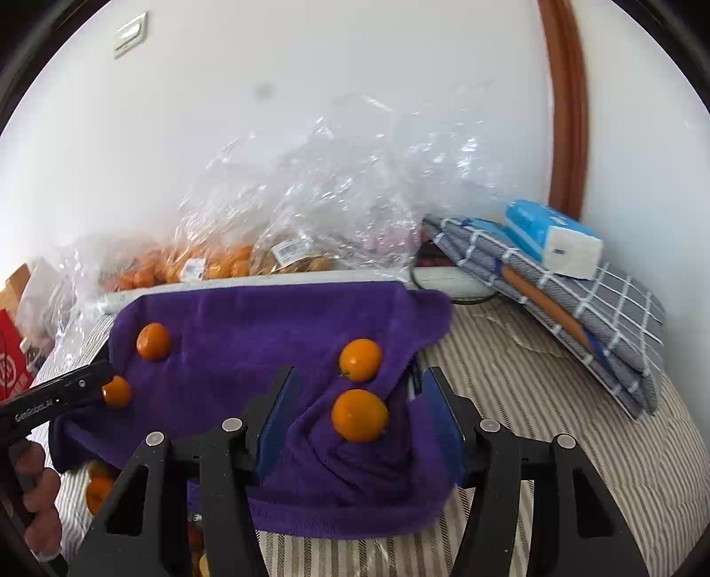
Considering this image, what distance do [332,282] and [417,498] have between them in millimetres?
209

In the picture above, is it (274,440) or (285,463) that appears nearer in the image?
(274,440)

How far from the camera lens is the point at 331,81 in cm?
30.3

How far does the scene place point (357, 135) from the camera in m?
0.265

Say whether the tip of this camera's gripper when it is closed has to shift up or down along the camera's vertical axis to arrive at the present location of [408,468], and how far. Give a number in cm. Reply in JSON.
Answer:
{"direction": "down", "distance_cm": 6.1}

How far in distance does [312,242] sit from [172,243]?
27.7 cm

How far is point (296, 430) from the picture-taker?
0.540ft

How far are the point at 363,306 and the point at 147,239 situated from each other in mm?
443

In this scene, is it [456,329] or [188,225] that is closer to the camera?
[456,329]

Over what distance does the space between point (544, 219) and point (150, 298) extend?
1.602ft

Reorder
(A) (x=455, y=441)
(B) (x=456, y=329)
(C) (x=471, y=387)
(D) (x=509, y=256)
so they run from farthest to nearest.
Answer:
1. (B) (x=456, y=329)
2. (D) (x=509, y=256)
3. (C) (x=471, y=387)
4. (A) (x=455, y=441)

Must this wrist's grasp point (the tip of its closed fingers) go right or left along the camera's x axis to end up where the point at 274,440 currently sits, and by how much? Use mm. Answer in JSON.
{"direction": "left", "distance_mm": 29}

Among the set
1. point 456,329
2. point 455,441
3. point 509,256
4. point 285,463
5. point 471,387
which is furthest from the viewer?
point 456,329

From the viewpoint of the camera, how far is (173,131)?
307 millimetres

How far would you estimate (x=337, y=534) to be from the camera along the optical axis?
0.328 ft

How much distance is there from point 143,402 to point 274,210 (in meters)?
0.291

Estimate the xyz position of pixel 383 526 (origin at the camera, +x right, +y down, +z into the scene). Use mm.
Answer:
(11, 107, 98)

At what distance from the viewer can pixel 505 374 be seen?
0.662 feet

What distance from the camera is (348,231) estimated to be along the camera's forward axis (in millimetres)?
303

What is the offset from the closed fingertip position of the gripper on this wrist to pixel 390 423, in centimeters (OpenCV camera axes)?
(1.8, 4.2, 3.4)

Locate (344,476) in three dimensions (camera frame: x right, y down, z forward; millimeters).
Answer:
(-9, 103, 138)

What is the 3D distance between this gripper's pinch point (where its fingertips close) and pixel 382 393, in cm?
5.8

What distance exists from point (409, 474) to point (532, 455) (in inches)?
3.59

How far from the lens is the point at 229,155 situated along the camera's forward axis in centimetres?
34.3

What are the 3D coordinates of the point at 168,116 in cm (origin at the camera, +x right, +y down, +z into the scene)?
(-31.9, -30.8, 29.0)

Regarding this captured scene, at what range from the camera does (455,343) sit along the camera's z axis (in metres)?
0.238

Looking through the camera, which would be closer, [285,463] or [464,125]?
[285,463]
